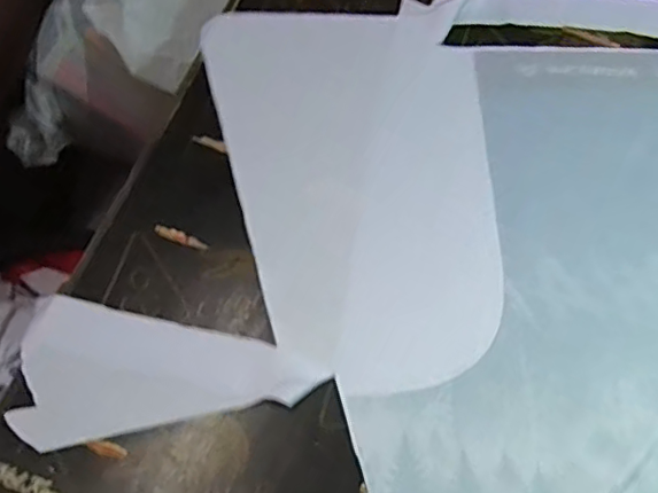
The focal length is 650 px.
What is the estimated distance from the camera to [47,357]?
0.506 metres

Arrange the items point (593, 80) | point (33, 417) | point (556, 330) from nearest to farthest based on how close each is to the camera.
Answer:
1. point (33, 417)
2. point (556, 330)
3. point (593, 80)

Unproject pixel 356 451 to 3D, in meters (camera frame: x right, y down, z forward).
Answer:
(0.021, 0.155, 0.495)

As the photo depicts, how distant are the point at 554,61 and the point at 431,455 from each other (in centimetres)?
37.9

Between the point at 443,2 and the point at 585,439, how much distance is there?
1.370 ft

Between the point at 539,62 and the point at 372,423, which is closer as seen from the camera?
the point at 372,423

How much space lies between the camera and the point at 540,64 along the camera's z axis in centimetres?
62.1

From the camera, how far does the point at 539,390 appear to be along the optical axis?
521 mm

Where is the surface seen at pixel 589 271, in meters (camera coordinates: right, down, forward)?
(0.219, 0.021, 0.562)

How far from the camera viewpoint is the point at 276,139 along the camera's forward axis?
581mm

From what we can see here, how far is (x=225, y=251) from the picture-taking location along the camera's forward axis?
54.7 centimetres

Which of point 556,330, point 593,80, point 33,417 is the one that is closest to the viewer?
point 33,417

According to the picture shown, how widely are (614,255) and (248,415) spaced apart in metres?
0.335

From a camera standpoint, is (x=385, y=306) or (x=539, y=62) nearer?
(x=385, y=306)

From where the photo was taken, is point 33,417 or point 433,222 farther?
point 433,222

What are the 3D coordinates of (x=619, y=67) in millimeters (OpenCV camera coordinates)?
(271, -168, 625)

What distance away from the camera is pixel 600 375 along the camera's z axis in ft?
1.740

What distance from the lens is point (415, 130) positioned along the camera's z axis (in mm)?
597

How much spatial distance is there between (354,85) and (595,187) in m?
0.233

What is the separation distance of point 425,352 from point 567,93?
279 millimetres

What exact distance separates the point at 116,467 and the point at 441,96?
422 mm

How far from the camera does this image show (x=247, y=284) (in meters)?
0.537

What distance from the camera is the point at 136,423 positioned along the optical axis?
493 millimetres
